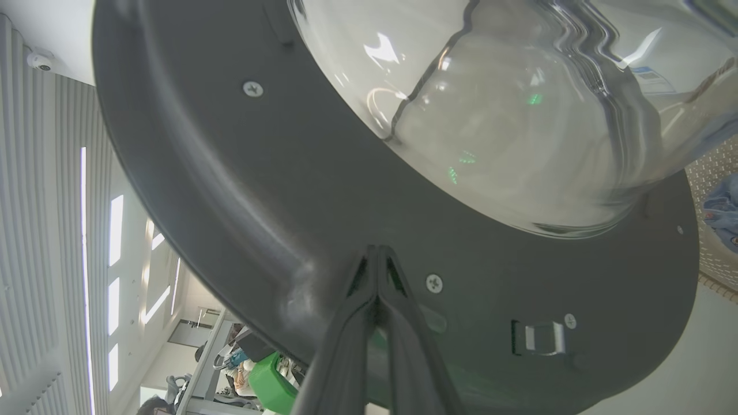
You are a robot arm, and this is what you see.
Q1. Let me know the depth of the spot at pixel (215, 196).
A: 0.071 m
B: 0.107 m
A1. B

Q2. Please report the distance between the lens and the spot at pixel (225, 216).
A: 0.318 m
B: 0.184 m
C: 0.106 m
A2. C

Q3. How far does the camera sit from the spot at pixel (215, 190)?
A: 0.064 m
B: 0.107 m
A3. B

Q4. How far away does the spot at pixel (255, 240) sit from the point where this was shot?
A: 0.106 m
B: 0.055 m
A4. A

